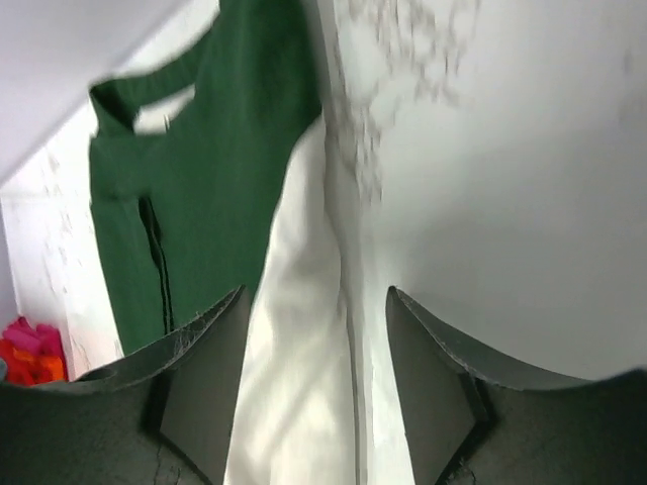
Operator question: is the green fabric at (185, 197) to the gripper's left in this view? True or false?
True.
Robot self-check: advance 4 centimeters in gripper direction; still short of the green fabric? True or false?
True.
